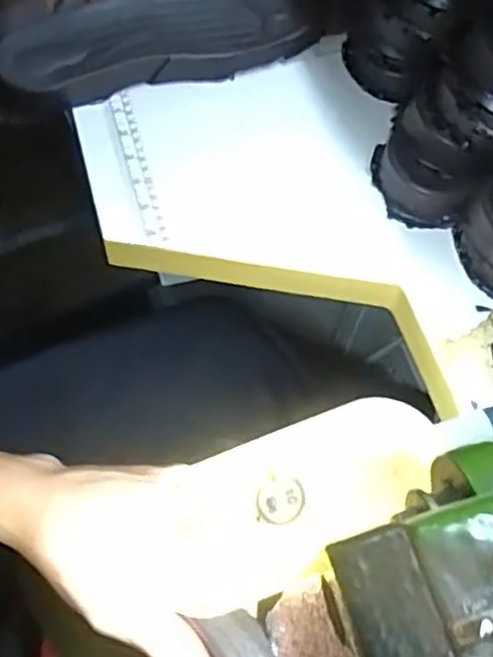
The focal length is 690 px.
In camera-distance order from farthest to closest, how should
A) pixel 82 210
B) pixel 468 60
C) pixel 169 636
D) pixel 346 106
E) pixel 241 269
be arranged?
pixel 82 210 → pixel 346 106 → pixel 241 269 → pixel 468 60 → pixel 169 636

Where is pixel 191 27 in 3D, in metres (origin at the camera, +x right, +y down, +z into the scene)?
(-0.049, -0.267, 0.595)

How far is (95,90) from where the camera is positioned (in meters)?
0.576

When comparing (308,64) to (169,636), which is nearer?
(169,636)

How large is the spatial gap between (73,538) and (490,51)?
1.248 ft

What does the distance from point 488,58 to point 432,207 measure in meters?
0.121

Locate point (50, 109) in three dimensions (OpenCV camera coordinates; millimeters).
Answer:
(-165, -184, 569)

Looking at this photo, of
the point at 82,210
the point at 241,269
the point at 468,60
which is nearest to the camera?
the point at 468,60

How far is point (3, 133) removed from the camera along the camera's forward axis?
839 millimetres

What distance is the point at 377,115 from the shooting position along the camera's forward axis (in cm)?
59.4

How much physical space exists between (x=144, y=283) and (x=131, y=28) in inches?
17.96

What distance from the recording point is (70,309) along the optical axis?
1032 millimetres

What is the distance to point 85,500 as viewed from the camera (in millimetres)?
322

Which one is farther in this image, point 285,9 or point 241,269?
point 285,9

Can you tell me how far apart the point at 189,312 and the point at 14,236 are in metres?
0.371

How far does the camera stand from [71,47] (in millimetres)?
570

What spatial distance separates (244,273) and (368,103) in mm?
201

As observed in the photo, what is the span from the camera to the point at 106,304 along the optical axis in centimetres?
101.8

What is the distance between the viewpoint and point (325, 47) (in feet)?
2.014

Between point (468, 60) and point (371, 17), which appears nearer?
point (468, 60)

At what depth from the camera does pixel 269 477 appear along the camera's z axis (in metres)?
0.172

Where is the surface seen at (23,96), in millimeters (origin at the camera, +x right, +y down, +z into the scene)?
(-186, -194, 563)

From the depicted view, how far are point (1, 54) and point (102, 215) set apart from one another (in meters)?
0.181
